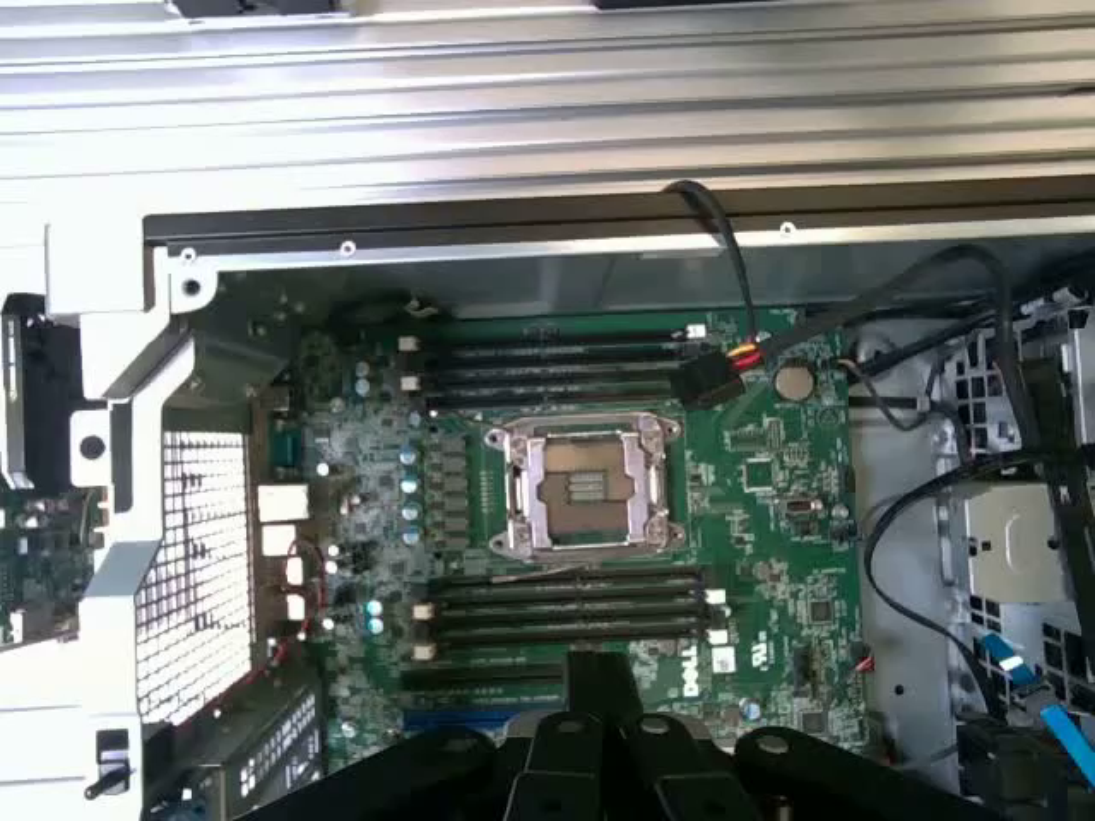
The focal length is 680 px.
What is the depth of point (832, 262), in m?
0.241
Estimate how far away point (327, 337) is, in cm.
36.1
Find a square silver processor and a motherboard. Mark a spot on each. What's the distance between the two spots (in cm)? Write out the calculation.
Square silver processor: at (587, 496), depth ≈ 35.5 cm
Motherboard: at (522, 503), depth ≈ 35.3 cm
Gap across the image ≈ 3.4 cm
Depth gap = 35.5 - 35.3 = 0.2 cm
Distance = √(gap across the image² + depth gap²) = √(3.4² + 0.2²) = 3.4 cm
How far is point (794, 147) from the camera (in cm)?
37.3
